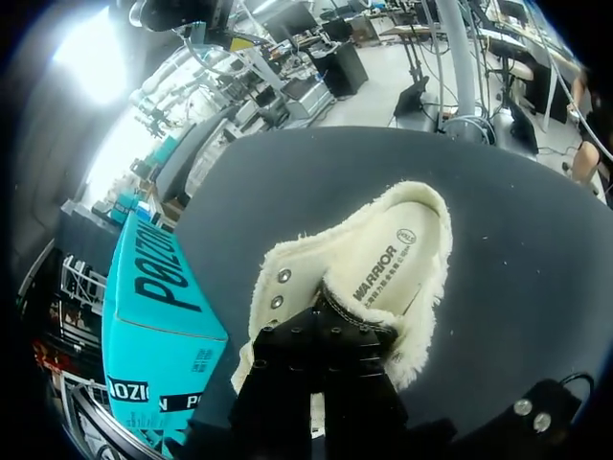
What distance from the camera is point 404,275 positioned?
134 mm

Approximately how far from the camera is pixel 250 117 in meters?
2.49

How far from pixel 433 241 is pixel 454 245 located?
4.7 centimetres

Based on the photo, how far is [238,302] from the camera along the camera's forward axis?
0.812ft

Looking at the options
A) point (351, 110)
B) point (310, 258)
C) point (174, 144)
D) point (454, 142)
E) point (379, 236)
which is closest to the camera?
point (310, 258)

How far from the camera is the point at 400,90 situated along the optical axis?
4.543 ft

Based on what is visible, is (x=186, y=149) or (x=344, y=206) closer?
(x=344, y=206)

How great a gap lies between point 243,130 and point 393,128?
9.272ft

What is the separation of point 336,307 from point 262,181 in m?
0.28

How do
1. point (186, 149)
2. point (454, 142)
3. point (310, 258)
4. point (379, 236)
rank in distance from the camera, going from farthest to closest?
1. point (186, 149)
2. point (454, 142)
3. point (379, 236)
4. point (310, 258)

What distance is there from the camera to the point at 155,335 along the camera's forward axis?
14.4cm

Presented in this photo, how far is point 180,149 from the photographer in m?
1.34

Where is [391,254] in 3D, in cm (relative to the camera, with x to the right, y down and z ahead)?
(5.8, 1.4, 14.5)

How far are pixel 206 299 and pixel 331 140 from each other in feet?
1.07

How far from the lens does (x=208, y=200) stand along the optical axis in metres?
0.43

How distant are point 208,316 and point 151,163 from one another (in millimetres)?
3610

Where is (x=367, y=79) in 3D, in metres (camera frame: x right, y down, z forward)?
(0.597, -1.770, 1.708)

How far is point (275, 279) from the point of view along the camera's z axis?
0.362 ft

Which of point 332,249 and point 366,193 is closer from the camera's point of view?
point 332,249

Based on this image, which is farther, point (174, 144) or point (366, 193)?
point (174, 144)

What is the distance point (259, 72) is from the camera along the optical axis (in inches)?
54.57

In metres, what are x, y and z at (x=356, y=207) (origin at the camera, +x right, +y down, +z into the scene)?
(0.047, -0.032, 0.220)

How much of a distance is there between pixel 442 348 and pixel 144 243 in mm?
458
